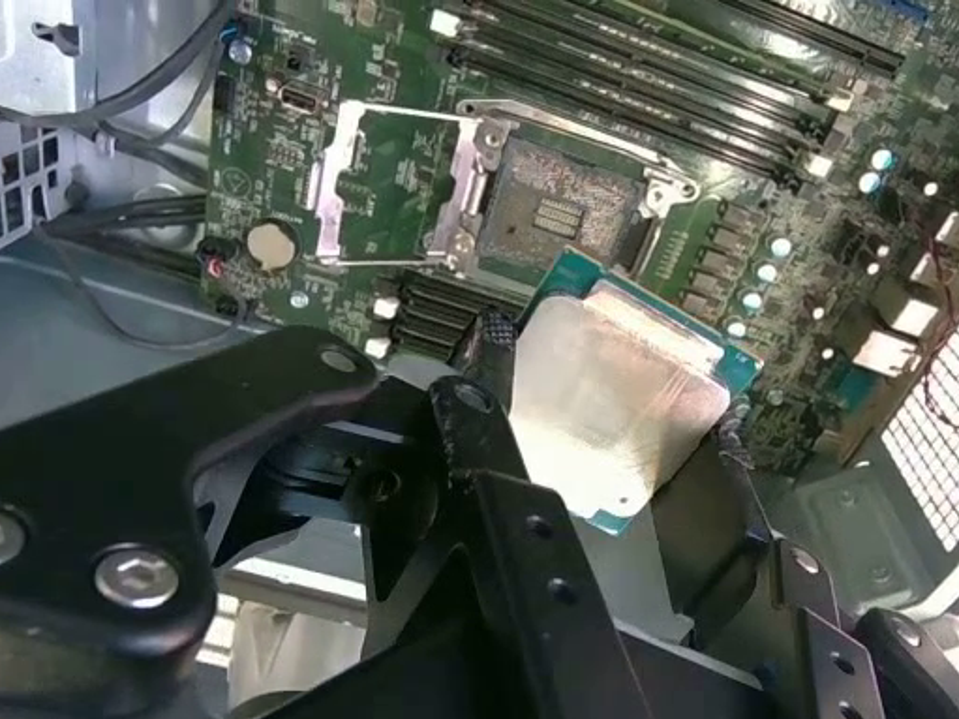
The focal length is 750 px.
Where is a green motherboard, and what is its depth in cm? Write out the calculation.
Pixel: (747, 154)
Opposite edges: (211, 237), (918, 237)
Apparent span = 918 - 211 = 707 px
Actual span ≈ 30.2 cm
Distance from the camera = focal length × actual span / apparent span = 750 × 30.2 / 707 = 32.0 cm
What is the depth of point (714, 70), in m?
0.277
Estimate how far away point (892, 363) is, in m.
0.317
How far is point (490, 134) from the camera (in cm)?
28.8
